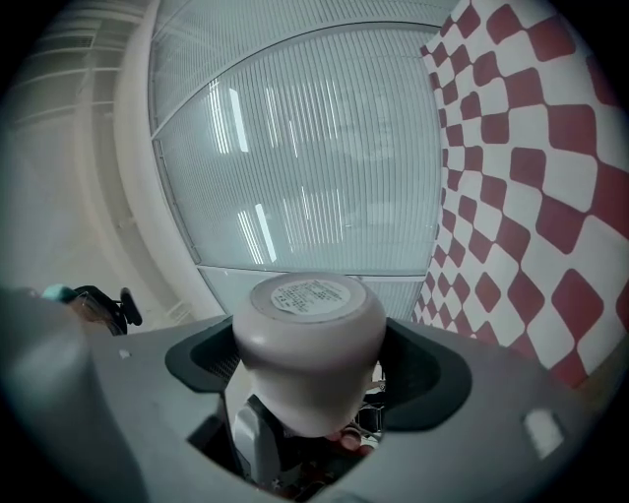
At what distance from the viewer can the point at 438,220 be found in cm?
48.1

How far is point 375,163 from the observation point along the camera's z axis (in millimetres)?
469

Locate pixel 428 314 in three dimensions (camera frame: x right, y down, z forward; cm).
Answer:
(50.2, 27.8, 53.7)

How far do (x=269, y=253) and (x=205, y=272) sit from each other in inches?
30.81

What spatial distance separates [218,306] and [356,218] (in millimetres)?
1584

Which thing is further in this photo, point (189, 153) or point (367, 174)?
point (189, 153)

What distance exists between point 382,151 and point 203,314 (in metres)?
2.525

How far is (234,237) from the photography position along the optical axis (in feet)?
2.720

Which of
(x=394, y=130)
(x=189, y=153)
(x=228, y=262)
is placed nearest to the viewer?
(x=394, y=130)

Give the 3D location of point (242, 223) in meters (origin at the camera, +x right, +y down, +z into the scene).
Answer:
(-0.394, -0.151, 0.763)

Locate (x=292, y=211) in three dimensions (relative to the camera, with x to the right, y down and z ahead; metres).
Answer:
(-0.097, -0.182, 0.653)

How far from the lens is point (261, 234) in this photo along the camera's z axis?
765 millimetres

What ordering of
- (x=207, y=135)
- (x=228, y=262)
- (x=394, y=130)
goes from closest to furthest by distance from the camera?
(x=394, y=130) < (x=207, y=135) < (x=228, y=262)

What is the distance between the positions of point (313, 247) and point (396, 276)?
42.2cm

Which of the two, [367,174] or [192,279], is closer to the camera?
[367,174]

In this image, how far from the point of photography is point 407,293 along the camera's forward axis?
0.695m

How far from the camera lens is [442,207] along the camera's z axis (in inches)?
17.42

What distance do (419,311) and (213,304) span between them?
5.974ft

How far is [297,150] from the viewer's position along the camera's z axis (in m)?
0.510

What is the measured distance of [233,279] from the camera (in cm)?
102.8

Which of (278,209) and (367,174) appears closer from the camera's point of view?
(367,174)

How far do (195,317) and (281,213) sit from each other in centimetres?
256.5

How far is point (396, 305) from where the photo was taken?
75.3cm
